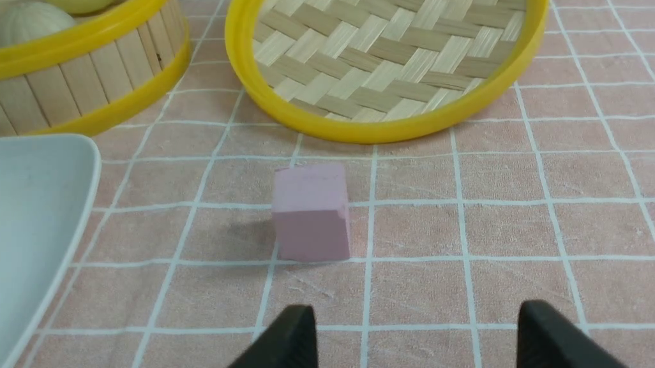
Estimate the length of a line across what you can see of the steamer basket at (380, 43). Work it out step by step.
Physical size ≈ 21.7 cm
Opposite edges: (227, 49), (537, 49)
Size in the image = 537 − 227 = 310 px
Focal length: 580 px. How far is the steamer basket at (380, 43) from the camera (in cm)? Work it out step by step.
Distance = focal length × physical size / size in the image = 580 × 21.7 / 310 = 40.6 cm
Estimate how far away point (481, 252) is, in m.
0.28
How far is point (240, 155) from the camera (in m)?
0.35
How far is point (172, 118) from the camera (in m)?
0.38
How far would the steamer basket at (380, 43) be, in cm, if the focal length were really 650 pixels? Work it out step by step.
Distance = focal length × physical size / size in the image = 650 × 21.7 / 310 = 45.5 cm
